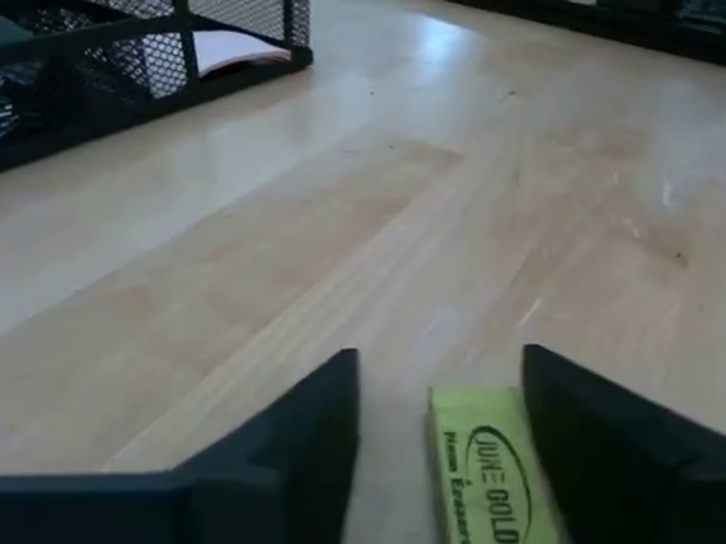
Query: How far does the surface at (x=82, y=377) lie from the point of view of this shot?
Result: It's roughly 10.3cm from the lens.
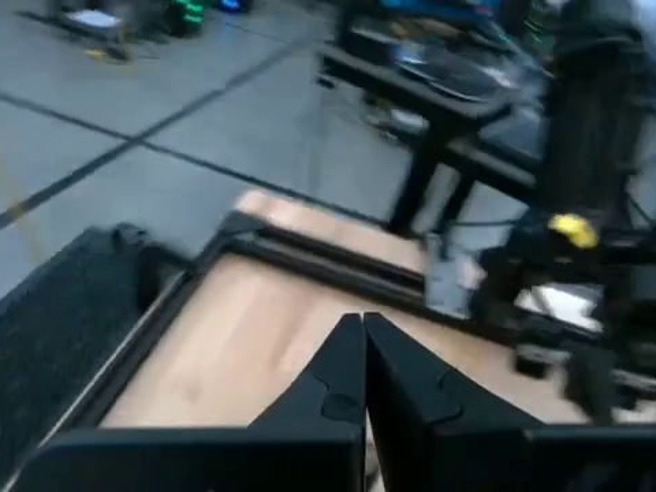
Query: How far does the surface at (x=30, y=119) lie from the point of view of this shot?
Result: It's roughly 216.3cm from the lens.
